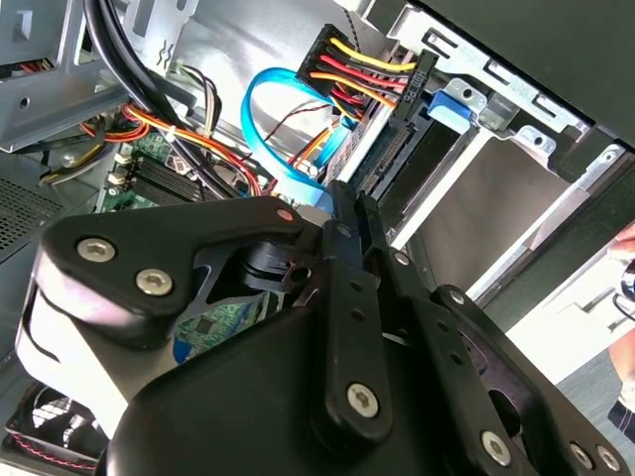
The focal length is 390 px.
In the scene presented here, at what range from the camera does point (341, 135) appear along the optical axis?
9.44 inches

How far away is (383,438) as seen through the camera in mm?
61

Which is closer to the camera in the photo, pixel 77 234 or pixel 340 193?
pixel 77 234

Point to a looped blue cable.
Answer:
(250, 117)

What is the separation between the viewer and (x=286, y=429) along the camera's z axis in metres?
0.063

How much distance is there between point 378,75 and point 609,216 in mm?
107

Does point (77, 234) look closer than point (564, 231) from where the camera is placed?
Yes

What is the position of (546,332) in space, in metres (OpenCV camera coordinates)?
(0.240, 0.101, 0.406)

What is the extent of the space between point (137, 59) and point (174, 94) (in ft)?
0.370

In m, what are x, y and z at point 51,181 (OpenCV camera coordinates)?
(-0.222, -0.045, 0.325)

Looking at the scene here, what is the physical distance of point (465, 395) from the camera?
0.074 metres

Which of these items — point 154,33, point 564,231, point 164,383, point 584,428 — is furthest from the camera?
point 154,33

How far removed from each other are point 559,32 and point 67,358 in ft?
0.525

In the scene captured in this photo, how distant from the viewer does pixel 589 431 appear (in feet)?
0.280

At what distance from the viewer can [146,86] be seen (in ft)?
0.698

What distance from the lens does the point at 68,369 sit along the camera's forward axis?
0.075 metres

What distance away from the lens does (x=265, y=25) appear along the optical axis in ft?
0.925

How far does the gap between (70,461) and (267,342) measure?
328 millimetres
